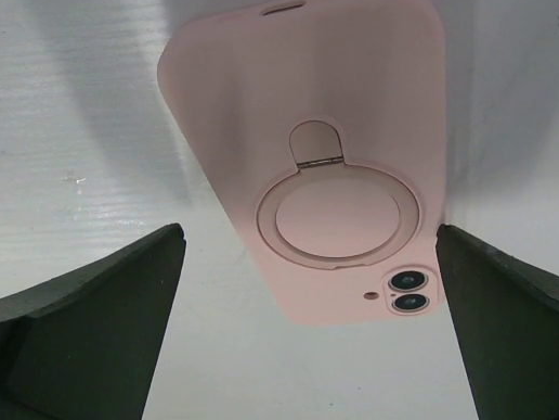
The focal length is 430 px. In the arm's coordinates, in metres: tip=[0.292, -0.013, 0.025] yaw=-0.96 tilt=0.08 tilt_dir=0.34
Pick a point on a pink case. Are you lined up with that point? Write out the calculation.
Pink case: at (307, 100)
Where the gripper would land: (308, 221)
Error right in the picture: about 0.001 m
Error up in the picture: about 0.050 m
Picture right, in the arm's axes = (cos(yaw), sin(yaw)) = (cos(-0.96), sin(-0.96)) = (0.574, -0.819)
Picture up, in the arm's axes = (-sin(yaw), cos(yaw)) = (0.819, 0.574)
Move = error right * picture right + error up * picture up = 0.001 * (0.574, -0.819) + 0.050 * (0.819, 0.574) = (0.042, 0.028) m
Target = tip + move = (0.292, -0.013) + (0.042, 0.028) = (0.334, 0.015) m
Length of the move = sqrt(0.042^2 + 0.028^2) = 0.050 m
Lined up (within 0.02 m)? 0.050 >= 0.02, so no
